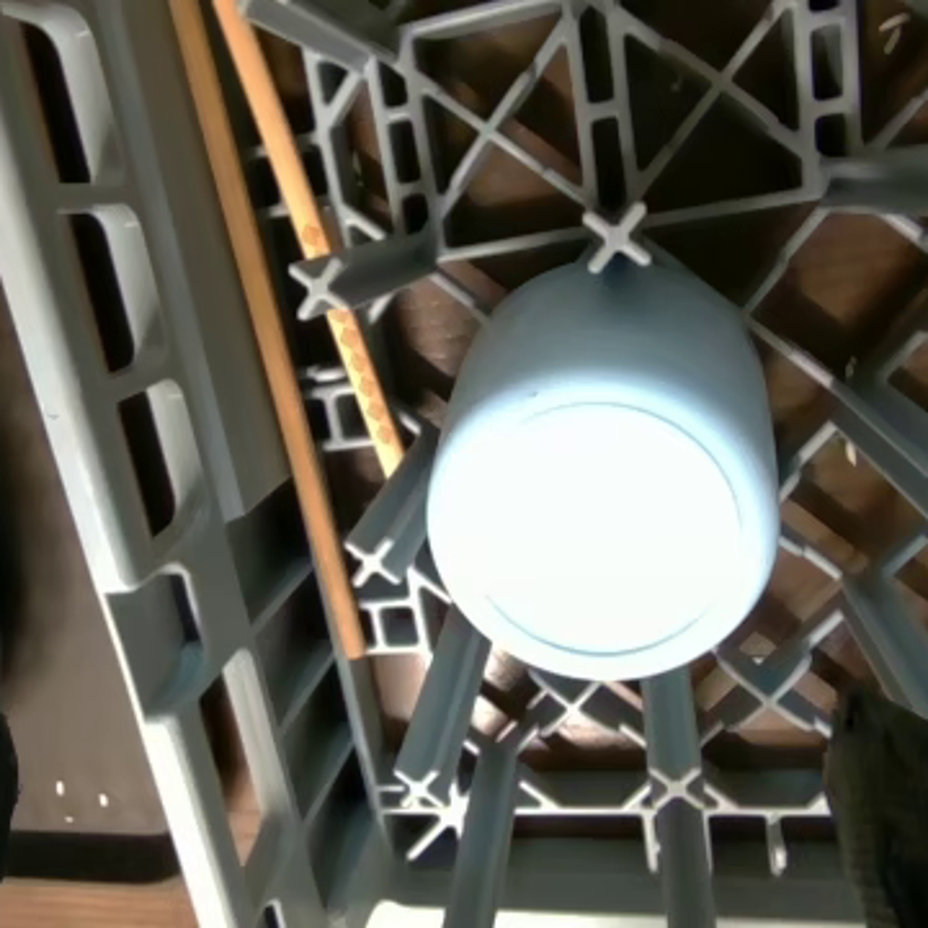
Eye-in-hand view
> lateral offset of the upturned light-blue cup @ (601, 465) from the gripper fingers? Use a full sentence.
The left-right offset of the upturned light-blue cup @ (601, 465) with respect to the end effector is 0.031 m to the right.
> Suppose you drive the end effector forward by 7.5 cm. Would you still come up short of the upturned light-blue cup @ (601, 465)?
No.
